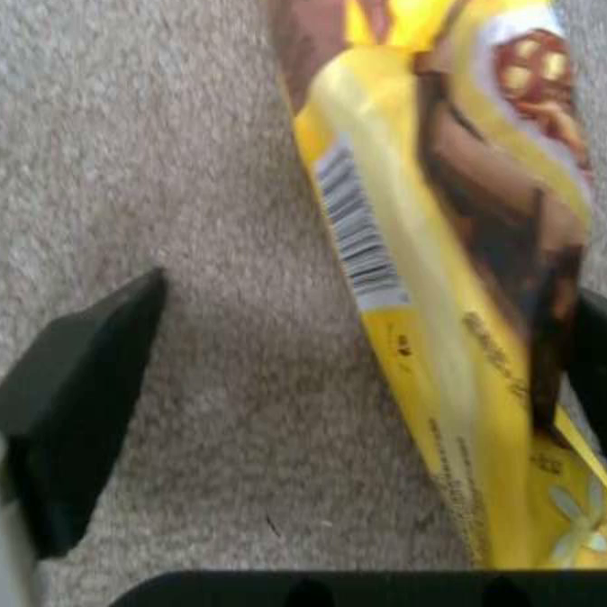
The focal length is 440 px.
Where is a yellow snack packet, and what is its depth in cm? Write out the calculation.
Pixel: (429, 74)
Opposite edges: (353, 292), (586, 242)
Apparent size = sqrt((586 - 353)^2 + (292 - 242)^2) = 238 px
Actual size: about 5.4 cm
Distance = focal length * actual size / apparent size = 440 * 5.4 / 238 = 10.0 cm
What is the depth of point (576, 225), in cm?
9.2
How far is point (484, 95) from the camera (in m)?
0.097
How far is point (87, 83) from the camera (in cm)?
11.9
